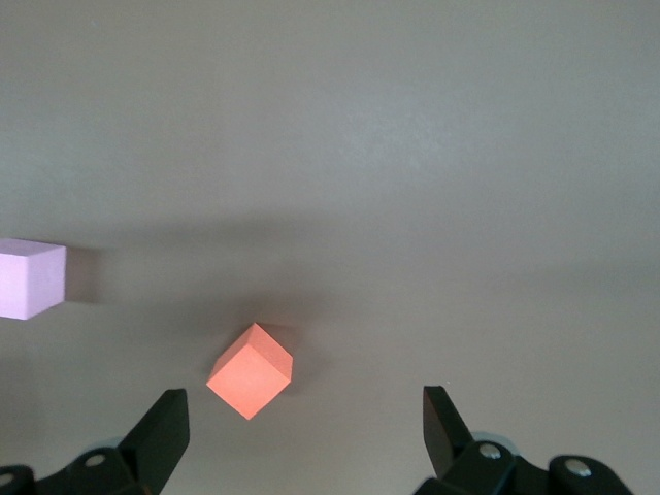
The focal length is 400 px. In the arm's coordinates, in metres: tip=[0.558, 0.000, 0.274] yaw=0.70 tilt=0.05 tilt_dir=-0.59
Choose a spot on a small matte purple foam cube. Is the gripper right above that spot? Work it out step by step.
Small matte purple foam cube: pixel (33, 265)
Where the gripper would land: (316, 262)
Error right in the picture ≈ -0.270 m
Error up in the picture ≈ 0.013 m
Picture right, in the arm's axes = (cos(yaw), sin(yaw)) = (cos(0.70), sin(0.70)) = (0.765, 0.644)
Picture up, in the arm's axes = (-sin(yaw), cos(yaw)) = (-0.644, 0.765)
Move = error right * picture right + error up * picture up = -0.270 * (0.765, 0.644) + 0.013 * (-0.644, 0.765) = (-0.215, -0.164) m
New position = tip + move = (0.558, 0.000) + (-0.215, -0.164) = (0.343, -0.164) m
Length of the move = sqrt((-0.215)^2 + (-0.164)^2) = 0.270 m
Lined up (within 0.02 m)? 0.270 >= 0.02, so no
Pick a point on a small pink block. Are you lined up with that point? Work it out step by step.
Small pink block: pixel (251, 373)
Where the gripper would land: (316, 262)
Error right in the picture ≈ -0.066 m
Error up in the picture ≈ -0.100 m
Picture right, in the arm's axes = (cos(yaw), sin(yaw)) = (cos(0.70), sin(0.70)) = (0.765, 0.644)
Picture up, in the arm's axes = (-sin(yaw), cos(yaw)) = (-0.644, 0.765)
Move = error right * picture right + error up * picture up = -0.066 * (0.765, 0.644) + (-0.100) * (-0.644, 0.765) = (0.014, -0.119) m
New position = tip + move = (0.558, 0.000) + (0.014, -0.119) = (0.572, -0.119) m
Length of the move = sqrt(0.014^2 + (-0.119)^2) = 0.120 m
Lined up (within 0.02 m)? 0.120 >= 0.02, so no
